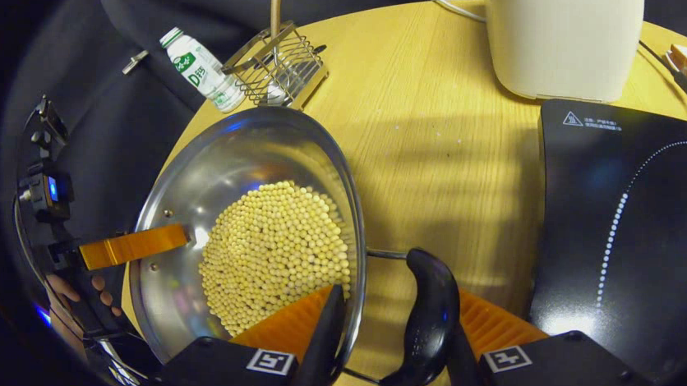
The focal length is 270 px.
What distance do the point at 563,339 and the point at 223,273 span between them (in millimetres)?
251

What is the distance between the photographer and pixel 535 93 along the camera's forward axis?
0.558 feet

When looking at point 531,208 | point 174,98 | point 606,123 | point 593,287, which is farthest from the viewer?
point 174,98

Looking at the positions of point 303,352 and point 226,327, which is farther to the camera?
point 226,327

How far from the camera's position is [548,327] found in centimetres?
8.3

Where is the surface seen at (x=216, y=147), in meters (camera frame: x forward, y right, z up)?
(0.229, -0.123, 0.046)

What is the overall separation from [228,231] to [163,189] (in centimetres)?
8.7

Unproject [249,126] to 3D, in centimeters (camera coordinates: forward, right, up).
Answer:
(21.2, -8.3, 6.2)

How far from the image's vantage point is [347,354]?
9.4 cm

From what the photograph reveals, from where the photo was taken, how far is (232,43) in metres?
0.614

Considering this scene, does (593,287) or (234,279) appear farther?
(234,279)

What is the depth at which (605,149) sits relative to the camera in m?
0.097

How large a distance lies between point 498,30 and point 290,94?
24.5cm

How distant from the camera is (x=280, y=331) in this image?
0.096 metres

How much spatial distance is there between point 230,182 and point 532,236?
10.40 inches

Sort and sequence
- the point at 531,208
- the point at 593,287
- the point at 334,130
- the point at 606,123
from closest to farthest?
1. the point at 593,287
2. the point at 606,123
3. the point at 531,208
4. the point at 334,130

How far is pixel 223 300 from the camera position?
0.205 meters

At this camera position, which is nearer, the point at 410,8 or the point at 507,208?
the point at 507,208

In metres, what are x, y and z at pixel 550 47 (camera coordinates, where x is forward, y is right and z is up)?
(0.120, 0.148, 0.122)

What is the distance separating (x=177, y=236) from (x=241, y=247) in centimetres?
7.5

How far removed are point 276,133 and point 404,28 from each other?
31.0 cm

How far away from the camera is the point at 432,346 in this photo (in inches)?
3.27

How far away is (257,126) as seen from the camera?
0.209 m
